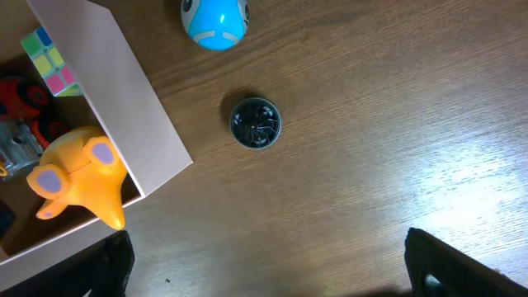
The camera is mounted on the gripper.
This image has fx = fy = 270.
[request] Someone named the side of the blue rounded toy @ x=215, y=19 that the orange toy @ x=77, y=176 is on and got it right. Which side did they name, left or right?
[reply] left
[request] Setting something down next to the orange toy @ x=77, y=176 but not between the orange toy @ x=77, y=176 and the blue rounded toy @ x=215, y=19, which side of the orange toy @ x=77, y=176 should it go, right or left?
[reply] left
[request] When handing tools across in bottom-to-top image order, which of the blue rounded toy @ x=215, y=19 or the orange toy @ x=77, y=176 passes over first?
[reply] the orange toy
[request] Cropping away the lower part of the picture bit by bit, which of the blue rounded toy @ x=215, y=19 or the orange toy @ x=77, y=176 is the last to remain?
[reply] the blue rounded toy
